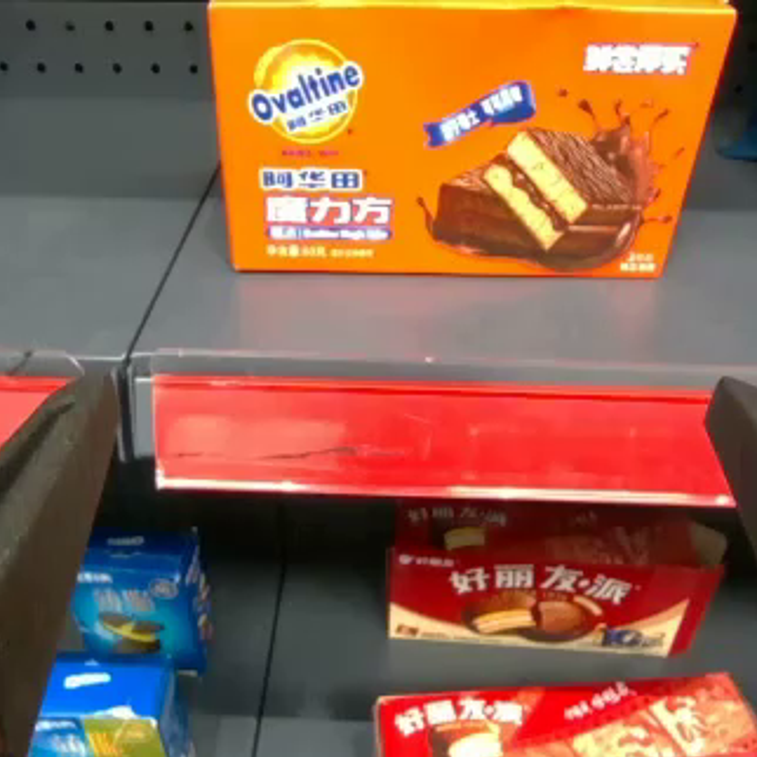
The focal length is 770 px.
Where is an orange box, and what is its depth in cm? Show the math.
Pixel: (464, 132)
Edges: (219, 138), (701, 138)
Span in pixels = 701 - 219 = 482 px
Real span: about 18.3 cm
Depth = focal length * real span / span in pixels = 770 * 18.3 / 482 = 29.2 cm
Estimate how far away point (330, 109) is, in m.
0.278
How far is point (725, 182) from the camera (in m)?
0.415
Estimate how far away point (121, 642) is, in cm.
60.5
